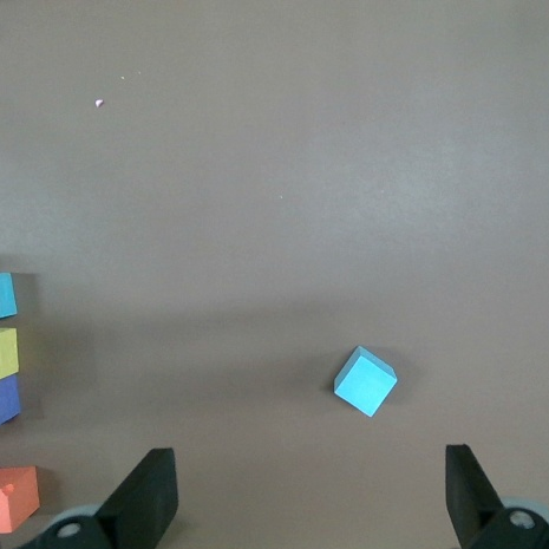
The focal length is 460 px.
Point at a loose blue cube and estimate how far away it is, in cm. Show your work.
Position in the image: (365, 380)
Opposite edges: (343, 367), (386, 396)
Span in the image = √((386 - 343)² + (396 - 367)²) = 52 px
True span ≈ 6.7 cm
Depth = focal length × true span / span in the image = 460 × 6.7 / 52 = 59.3 cm
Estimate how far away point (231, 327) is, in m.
0.638
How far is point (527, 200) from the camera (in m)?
0.627
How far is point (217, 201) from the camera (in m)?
0.620
